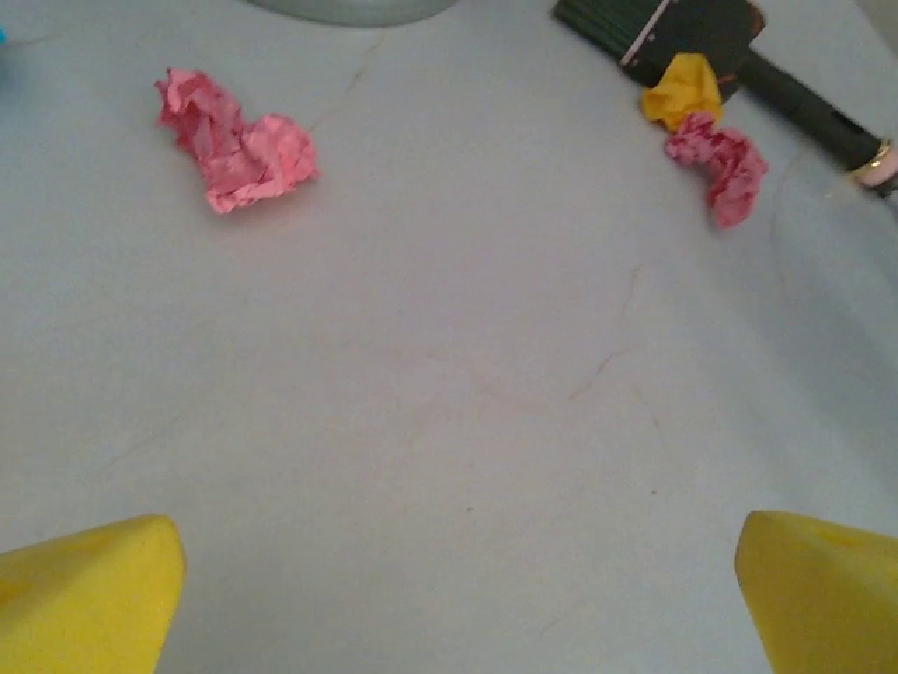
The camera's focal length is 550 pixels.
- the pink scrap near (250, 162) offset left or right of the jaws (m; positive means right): -0.075
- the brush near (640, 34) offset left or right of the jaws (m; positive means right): 0.112
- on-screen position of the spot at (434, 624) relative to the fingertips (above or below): below
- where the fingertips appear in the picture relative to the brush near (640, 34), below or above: below
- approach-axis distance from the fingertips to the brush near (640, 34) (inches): 12.2
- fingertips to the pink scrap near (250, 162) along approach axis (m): 0.137
